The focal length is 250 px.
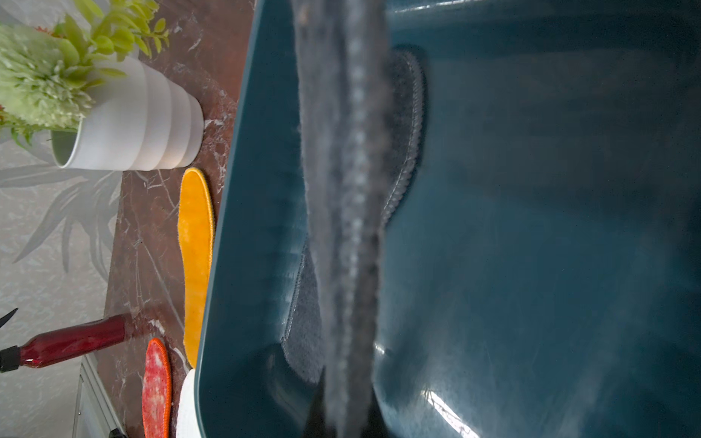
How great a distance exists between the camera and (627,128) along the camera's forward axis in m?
0.123

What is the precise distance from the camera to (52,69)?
0.573ft

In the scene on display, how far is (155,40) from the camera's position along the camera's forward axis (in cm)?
20.3

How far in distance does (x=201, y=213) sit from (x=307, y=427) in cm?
30.8

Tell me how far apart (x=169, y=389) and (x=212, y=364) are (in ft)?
0.810

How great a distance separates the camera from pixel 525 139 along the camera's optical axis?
142 mm

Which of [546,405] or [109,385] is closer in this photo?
[546,405]

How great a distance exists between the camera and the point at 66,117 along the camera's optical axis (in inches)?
7.52

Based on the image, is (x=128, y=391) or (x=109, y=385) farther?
(x=109, y=385)

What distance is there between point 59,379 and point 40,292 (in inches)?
8.47

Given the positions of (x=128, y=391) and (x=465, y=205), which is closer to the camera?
(x=465, y=205)

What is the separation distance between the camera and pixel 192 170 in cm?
31.9

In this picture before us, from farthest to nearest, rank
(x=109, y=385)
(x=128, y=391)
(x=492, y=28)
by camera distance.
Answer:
(x=109, y=385), (x=128, y=391), (x=492, y=28)

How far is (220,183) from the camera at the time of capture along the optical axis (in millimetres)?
300

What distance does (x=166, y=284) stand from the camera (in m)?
0.368

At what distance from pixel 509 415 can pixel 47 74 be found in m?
0.368

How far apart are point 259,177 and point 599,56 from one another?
8.00 inches

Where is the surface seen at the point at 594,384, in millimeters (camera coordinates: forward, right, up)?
(129, 120, -76)

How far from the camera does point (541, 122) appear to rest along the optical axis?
0.454ft

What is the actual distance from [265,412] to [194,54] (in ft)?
1.303

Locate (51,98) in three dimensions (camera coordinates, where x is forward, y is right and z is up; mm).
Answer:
(177, -219, 82)

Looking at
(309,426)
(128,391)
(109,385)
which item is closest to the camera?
(309,426)

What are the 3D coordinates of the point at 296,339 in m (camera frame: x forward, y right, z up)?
(0.222, -0.048, -0.099)
